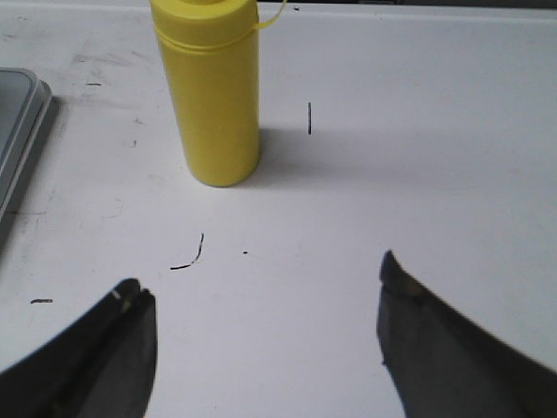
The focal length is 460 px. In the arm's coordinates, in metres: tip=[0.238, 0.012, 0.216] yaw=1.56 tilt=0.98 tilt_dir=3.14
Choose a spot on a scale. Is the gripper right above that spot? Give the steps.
Scale: pixel (0, 123)
Going straight down, the gripper lands: below the picture
Gap right in the picture ≈ -0.210 m
Gap up in the picture ≈ 0.216 m
Picture right, in the arm's axes = (cos(yaw), sin(yaw)) = (cos(1.56), sin(1.56)) = (0.011, 1.000)
Picture up, in the arm's axes = (-sin(yaw), cos(yaw)) = (-1.000, 0.011)
Move = gap right * picture right + gap up * picture up = -0.210 * (0.011, 1.000) + 0.216 * (-1.000, 0.011) = (-0.218, -0.208) m
Goal = tip + move = (0.238, 0.012) + (-0.218, -0.208) = (0.020, -0.196) m
Distance to move = sqrt((-0.218)^2 + (-0.208)^2) = 0.301 m
Lined up (within 0.02 m)? 0.301 >= 0.02, so no
